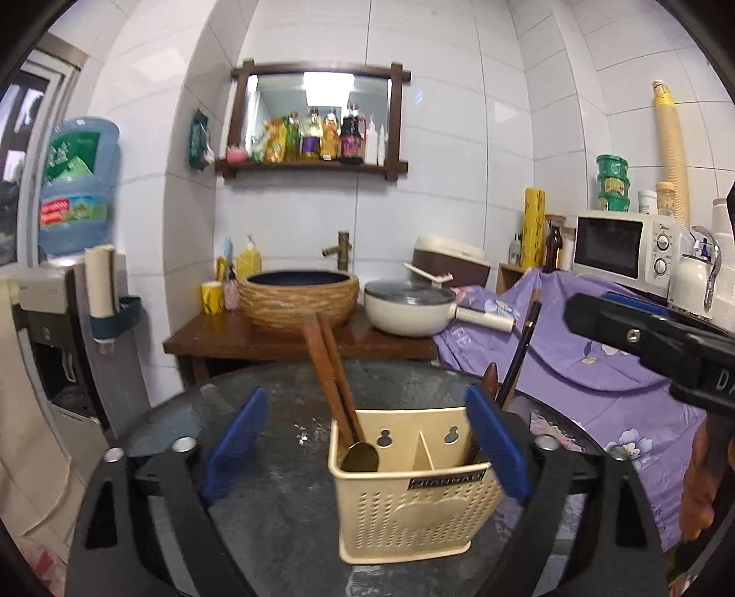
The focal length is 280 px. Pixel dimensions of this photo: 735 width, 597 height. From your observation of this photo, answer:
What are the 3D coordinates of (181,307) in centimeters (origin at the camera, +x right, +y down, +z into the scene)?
(-60.5, -0.4, 77.7)

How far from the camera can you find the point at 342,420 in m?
0.196

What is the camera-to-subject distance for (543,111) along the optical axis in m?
0.944

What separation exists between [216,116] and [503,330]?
1279mm

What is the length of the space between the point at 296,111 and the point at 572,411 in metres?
1.420

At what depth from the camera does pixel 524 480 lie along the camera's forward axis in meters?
0.058

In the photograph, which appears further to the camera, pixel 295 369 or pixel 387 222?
pixel 387 222

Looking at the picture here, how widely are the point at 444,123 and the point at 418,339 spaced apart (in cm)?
96.0

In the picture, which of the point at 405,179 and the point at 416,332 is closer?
the point at 416,332

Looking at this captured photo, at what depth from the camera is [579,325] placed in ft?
0.322

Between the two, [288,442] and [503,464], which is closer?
[503,464]

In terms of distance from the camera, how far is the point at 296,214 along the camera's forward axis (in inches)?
41.51

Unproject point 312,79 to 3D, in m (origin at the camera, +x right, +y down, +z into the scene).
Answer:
(-0.234, -0.985, 0.893)

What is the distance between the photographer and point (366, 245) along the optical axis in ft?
3.704

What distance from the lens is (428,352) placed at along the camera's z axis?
0.752m

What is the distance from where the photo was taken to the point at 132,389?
65.0 cm

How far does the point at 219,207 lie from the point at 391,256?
2.467 feet
